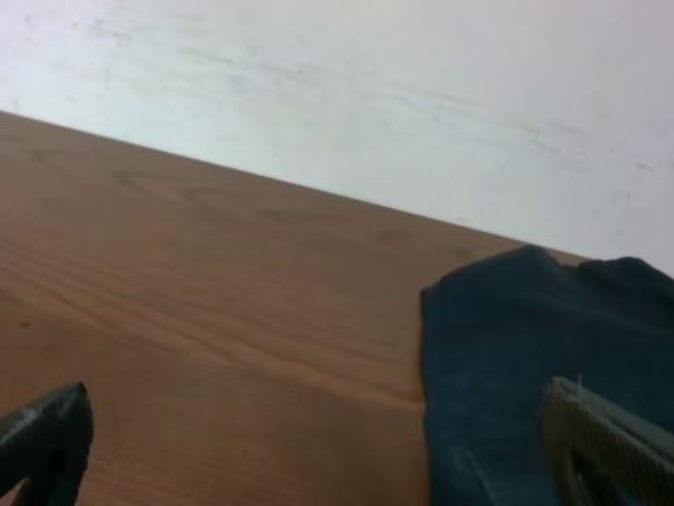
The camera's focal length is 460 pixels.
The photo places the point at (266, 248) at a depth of 46.5cm.
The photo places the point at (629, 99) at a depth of 51.6cm.
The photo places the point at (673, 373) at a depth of 38.8cm.
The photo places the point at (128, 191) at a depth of 50.5cm.
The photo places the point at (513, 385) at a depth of 35.1cm.
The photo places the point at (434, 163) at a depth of 57.6cm.
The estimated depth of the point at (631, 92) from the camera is 51.4cm.
